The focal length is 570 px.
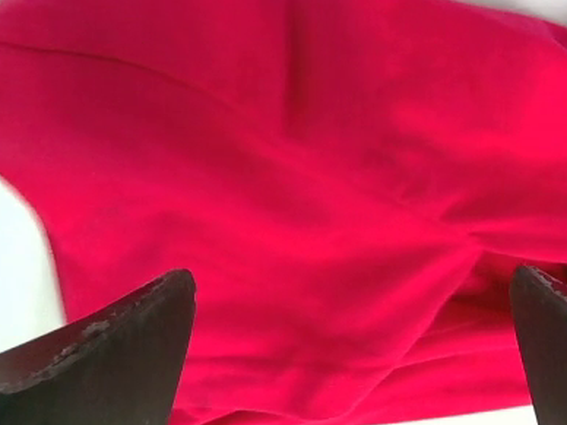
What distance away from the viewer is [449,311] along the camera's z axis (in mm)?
228

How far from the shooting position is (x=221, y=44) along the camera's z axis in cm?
17.9

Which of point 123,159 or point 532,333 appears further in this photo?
point 123,159

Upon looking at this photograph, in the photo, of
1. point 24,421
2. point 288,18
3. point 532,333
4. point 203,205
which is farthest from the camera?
point 203,205

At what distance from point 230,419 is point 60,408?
192mm

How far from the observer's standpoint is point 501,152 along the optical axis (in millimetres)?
194

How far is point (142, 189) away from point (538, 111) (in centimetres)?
13.9

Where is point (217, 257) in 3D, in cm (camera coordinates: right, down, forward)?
(-2.4, 1.7, 21.8)

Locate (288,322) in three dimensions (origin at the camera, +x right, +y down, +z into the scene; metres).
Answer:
(0.002, 0.042, 0.219)

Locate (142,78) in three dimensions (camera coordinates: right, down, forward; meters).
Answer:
(-0.042, -0.040, 0.177)

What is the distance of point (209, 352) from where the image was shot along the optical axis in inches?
8.96

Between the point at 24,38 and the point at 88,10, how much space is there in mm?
19

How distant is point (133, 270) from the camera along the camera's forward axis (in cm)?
22.8

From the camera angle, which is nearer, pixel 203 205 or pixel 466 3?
pixel 466 3

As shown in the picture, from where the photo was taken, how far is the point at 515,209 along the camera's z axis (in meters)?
0.20

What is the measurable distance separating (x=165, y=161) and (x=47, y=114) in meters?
0.04

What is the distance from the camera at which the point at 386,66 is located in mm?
186

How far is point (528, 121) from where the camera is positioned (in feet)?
0.62

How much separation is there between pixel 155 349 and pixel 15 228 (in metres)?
0.15

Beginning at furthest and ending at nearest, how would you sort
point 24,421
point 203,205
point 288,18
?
point 203,205, point 288,18, point 24,421

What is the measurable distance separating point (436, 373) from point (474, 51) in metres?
0.15

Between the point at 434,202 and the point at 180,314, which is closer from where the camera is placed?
the point at 180,314

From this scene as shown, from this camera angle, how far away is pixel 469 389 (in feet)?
0.85
